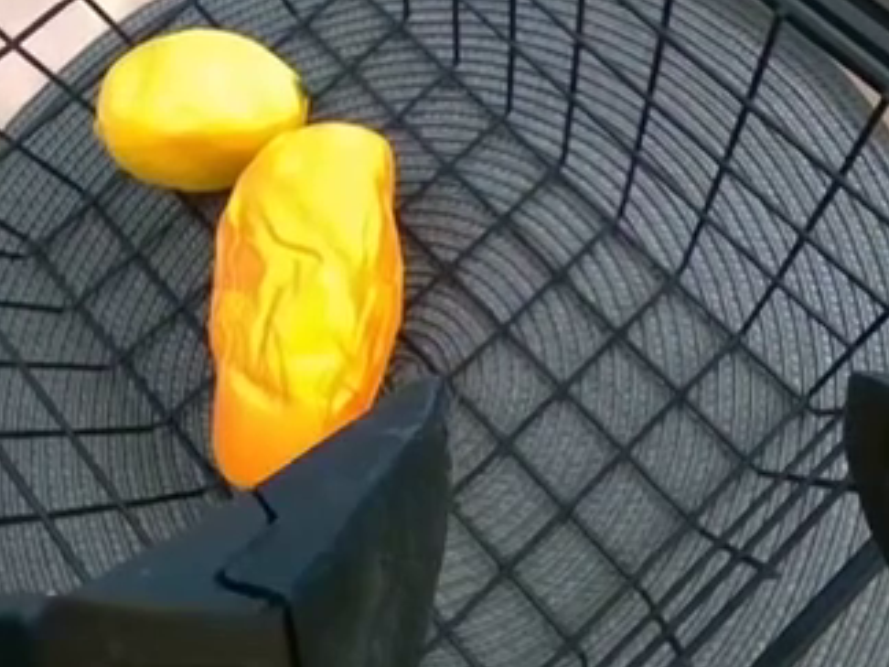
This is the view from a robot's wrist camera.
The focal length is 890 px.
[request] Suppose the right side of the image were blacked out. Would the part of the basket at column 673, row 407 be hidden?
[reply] Yes.
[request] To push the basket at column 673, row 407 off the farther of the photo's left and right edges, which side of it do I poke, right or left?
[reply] Right.
